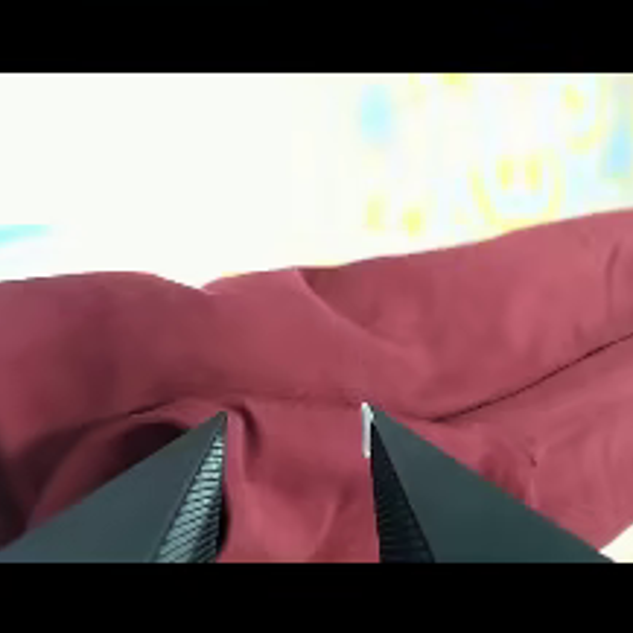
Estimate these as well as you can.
(1) Under 50cm from the camera, point column 401, row 132?
Solution: yes
(2) Say which is more distant from the camera: point column 16, row 126 or point column 456, row 348.
Solution: point column 456, row 348
(3) Measure the straight-line distance from point column 456, row 348 to point column 401, row 132.
Solution: 10.1cm
(4) i need the depth for point column 272, row 97
Solution: 27.4cm
(5) How far into the scene is point column 18, row 301, counting from the camera?
Solution: 19.2cm
(6) What distance separates point column 462, row 272 from the camera?
Solution: 32.6cm
